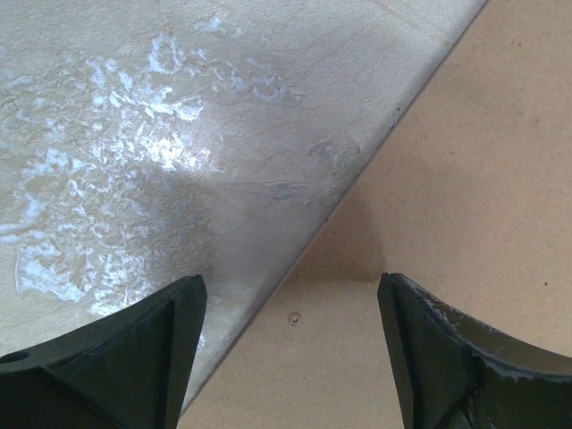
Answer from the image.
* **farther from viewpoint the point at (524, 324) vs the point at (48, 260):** the point at (524, 324)
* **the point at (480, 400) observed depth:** 66 millimeters
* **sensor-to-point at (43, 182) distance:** 140 millimeters
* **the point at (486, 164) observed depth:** 153 millimeters
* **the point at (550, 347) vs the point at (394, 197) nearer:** the point at (394, 197)
